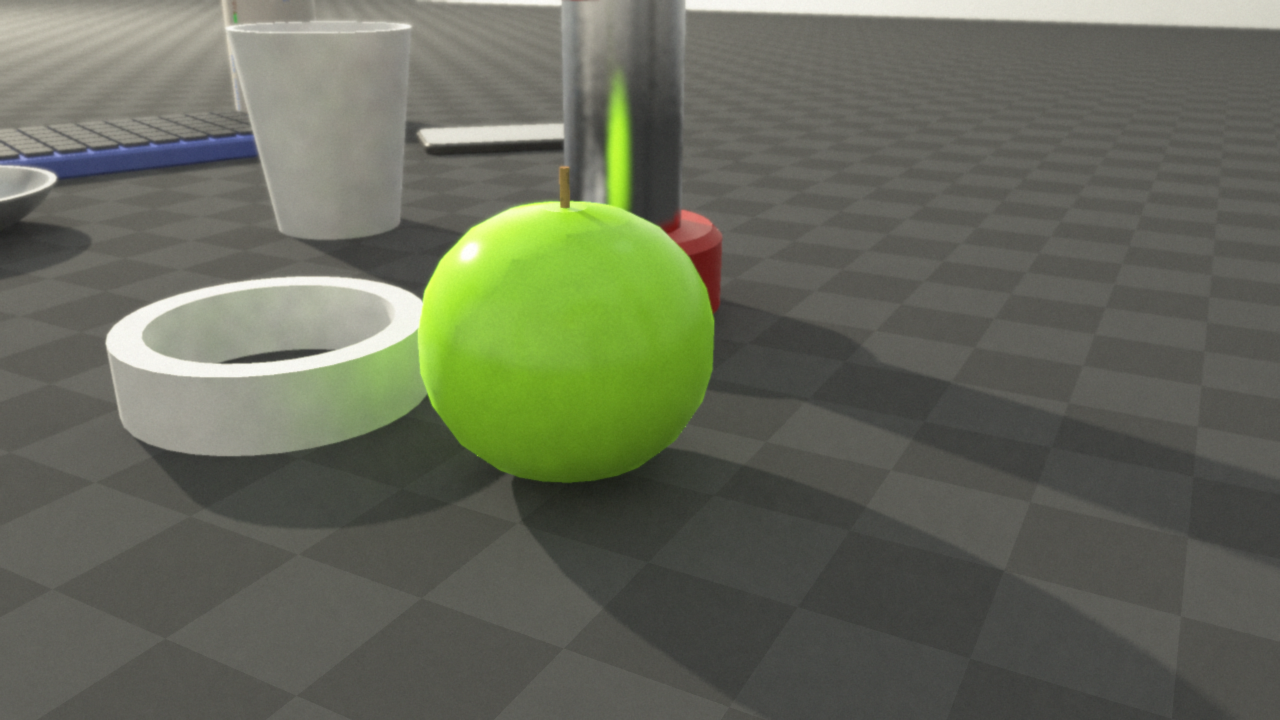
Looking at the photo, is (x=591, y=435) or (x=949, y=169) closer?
(x=591, y=435)

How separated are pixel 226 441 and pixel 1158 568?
0.798ft

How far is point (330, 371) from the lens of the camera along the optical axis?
0.294m

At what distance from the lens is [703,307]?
26.4 cm

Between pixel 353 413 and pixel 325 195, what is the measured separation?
233 mm

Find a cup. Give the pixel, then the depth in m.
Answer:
(327,121), 0.487 m

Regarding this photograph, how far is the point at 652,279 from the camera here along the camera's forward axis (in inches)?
9.82

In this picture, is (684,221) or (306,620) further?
(684,221)

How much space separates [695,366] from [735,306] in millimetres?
166

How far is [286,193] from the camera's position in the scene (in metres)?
0.508

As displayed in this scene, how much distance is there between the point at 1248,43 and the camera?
1.762 meters

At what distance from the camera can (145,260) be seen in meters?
0.478

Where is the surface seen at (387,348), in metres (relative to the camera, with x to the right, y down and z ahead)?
(-0.075, -0.003, 0.307)

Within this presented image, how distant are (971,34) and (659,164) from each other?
1.740 metres

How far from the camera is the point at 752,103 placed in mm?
1001

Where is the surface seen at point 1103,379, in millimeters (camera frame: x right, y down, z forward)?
(157, 7, 351)

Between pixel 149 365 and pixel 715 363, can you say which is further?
pixel 715 363

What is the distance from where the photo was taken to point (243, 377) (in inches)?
11.22
